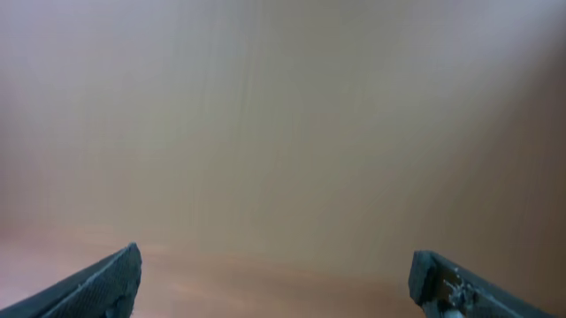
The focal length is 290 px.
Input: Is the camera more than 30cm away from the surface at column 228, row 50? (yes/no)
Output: Yes.
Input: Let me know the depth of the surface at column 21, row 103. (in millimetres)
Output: 726
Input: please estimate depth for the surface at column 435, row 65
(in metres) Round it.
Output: 0.56
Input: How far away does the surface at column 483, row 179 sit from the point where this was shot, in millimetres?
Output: 570
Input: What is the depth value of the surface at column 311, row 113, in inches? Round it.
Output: 24
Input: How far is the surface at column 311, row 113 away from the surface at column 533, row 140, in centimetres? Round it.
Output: 43
